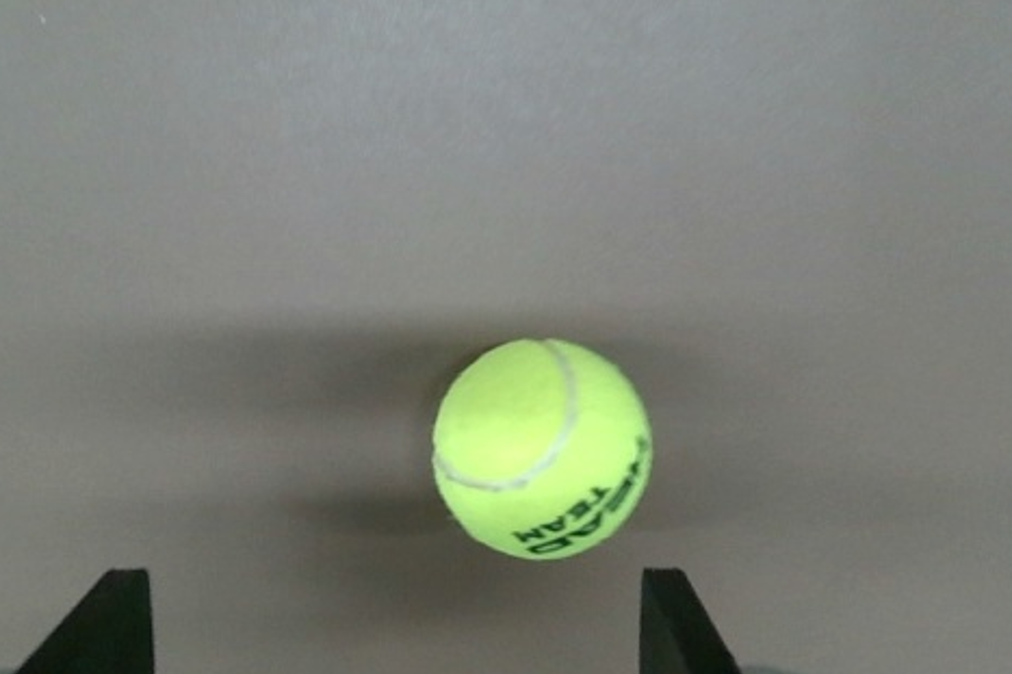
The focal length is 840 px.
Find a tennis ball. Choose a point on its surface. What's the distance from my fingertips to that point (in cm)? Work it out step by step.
Where the fingertips would meet: pixel (398, 587), depth ≈ 16.4 cm
Tennis ball: pixel (542, 432), depth ≈ 18.1 cm
Ahead = object depth - fingertip depth = 18.1 - 16.4 = 1.7 cm
Right of the fingertips ≈ 3.0 cm
Down from the fingertips ≈ -2.7 cm
Distance = √(ahead² + right² + down²) = √(1.7² + 3.0² + (-2.7)²) = 4.4 cm
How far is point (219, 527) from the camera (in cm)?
25.0
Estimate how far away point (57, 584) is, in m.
0.254
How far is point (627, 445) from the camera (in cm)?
18.5
